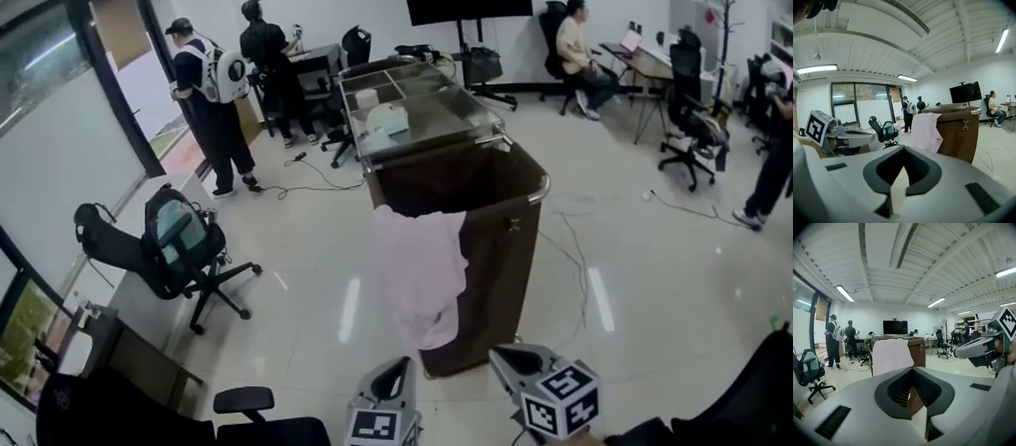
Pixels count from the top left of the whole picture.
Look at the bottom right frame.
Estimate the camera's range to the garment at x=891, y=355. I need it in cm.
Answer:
35.2
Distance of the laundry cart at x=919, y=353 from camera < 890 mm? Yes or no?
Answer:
yes
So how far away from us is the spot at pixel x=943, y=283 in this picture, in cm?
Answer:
183.0
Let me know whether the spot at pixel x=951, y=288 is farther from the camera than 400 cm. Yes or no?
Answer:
no
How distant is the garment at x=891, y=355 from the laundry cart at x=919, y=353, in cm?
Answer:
24.8
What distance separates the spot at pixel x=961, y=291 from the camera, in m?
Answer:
1.872
